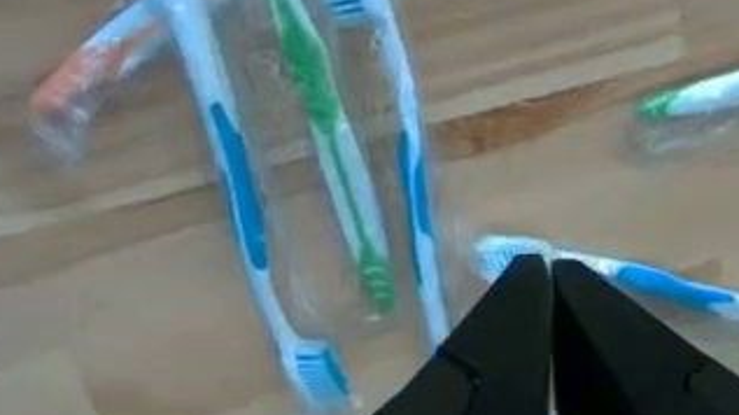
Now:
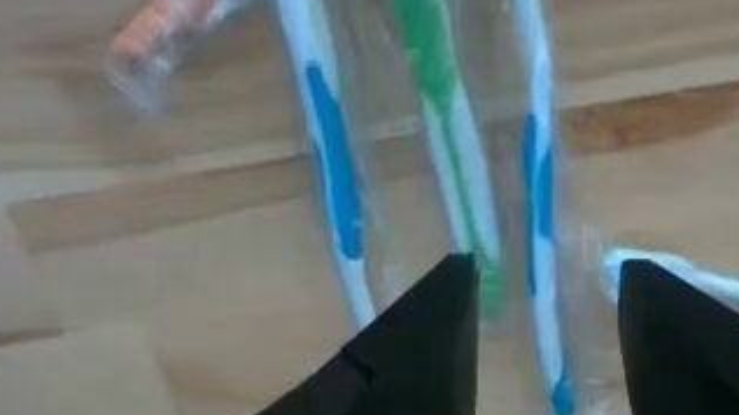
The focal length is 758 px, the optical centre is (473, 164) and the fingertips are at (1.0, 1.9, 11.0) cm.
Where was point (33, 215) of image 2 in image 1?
out of view
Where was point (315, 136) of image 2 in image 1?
[222, 165]
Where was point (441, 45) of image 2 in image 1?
[324, 80]
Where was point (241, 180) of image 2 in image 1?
[155, 210]
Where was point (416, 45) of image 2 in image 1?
[302, 81]
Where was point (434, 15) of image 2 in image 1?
[316, 55]
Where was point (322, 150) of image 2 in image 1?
[229, 176]
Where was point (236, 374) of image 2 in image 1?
[163, 387]
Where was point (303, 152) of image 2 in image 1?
[211, 180]
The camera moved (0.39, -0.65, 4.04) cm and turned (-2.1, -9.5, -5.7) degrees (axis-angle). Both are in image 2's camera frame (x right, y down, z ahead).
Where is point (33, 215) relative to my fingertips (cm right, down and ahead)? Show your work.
In image 1: out of view, so can't triangulate
Depth by eye ≈ 19.8 cm
Right of the camera = (x − centre x) × depth ÷ focal length = (33 − 473) × 19.8 ÷ 758 = -11.5 cm
Down from the camera = (y − centre y) × depth ÷ focal length = (215 − 164) × 19.8 ÷ 758 = 1.3 cm
From the fingertips = (right, down, depth) − fingertips = (-11.5, 1.3, 19.8) − (1.0, 1.9, 11.0) = (-12.5, -0.6, 8.8) cm
Between the fingers? no
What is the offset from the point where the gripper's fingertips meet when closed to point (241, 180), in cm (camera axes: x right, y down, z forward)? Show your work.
In image 1: (155, 210)
Lens distortion: small
Without the rotation = (155, 210) rotated by (2.1, 9.5, 5.7) degrees = (293, 156)
Shift in x = 293 − 241 = 52 px
Pixels from centre = 293 − 473 = -180 px
Depth = (focal length × move right − pixels from centre × move ahead) ÷ shift = (758 × 0.39 − (-180) × 4.04) ÷ 52 = (295.62 − (-727.2)) ÷ 52 = 1022.82 ÷ 52 = 19.7 cm
Right of the camera = (x − centre x) × depth ÷ focal length = (241 − 473) × 19.7 ÷ 758 = -6.0 cm
Down from the camera = (y − centre y) × depth ÷ focal length = (180 − 164) × 19.7 ÷ 758 = 0.4 cm
From the fingertips = (right, down, depth) − fingertips = (-6.0, 0.4, 19.7) − (1.0, 1.9, 11.0) = (-7.0, -1.5, 8.7) cm
Between the fingers? no
